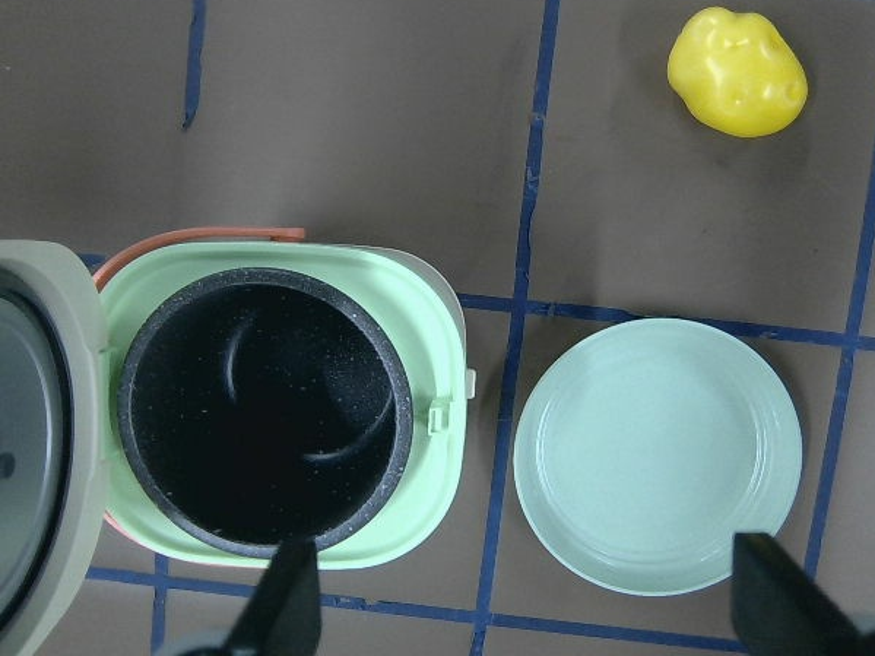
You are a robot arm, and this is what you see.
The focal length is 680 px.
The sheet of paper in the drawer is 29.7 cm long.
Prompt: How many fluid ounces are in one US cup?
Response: 8 fluid ounces

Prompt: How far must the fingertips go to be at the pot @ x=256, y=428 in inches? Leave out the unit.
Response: 11.8

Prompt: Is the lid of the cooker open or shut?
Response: It's open.

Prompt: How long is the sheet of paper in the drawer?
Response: 29.7 cm

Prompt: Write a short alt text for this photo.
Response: A top-down view of a rice cooker, a round plate and a yellow object on a surface marked with blue tape.

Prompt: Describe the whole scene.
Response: A pale green cooker with a dark, speckled inner pot sits on the left of a grey-brown surface marked with a grid of blue lines. A pale round plate is on the right, and a bumpy yellow object lies near the top right corner. Dark, blurry gripper fingers show at the bottom edge.

